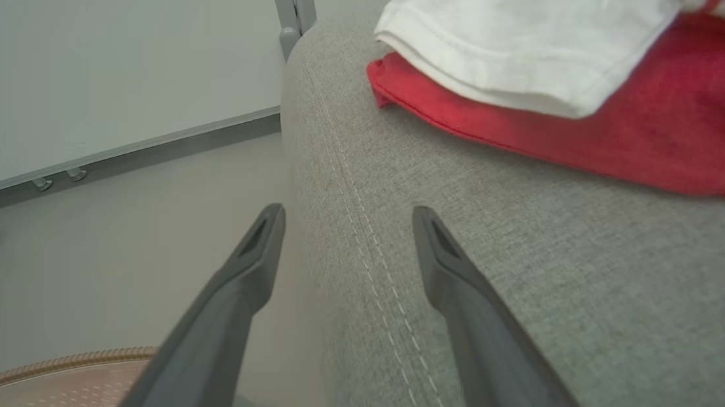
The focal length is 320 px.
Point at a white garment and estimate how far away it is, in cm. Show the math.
Pixel: (539, 39)
Edge pixels: (374, 36), (659, 36)
Apparent span = 659 − 374 = 285 px
Physical span ≈ 10.7 cm
Distance from the camera = focal length × physical span / apparent span = 320 × 10.7 / 285 = 12.0 cm
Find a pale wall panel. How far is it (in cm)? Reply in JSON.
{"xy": [82, 51], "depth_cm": 58.3}
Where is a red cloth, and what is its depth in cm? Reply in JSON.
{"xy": [605, 123], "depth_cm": 9.9}
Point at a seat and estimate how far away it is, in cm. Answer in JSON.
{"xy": [506, 247], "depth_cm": 10.9}
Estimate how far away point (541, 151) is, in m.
0.113
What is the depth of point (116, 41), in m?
0.587
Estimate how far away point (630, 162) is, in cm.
10.1
